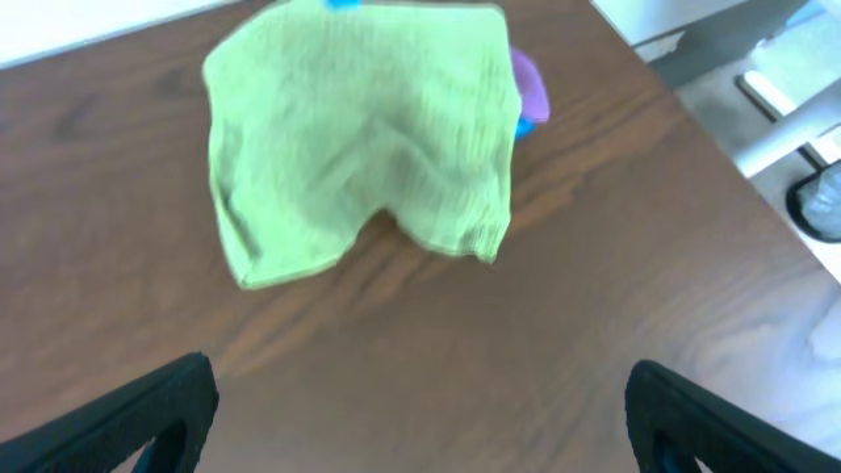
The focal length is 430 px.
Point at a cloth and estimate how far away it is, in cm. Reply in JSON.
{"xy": [365, 104], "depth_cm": 32.8}
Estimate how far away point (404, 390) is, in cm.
31.6
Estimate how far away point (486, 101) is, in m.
0.363
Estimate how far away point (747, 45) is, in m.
1.425
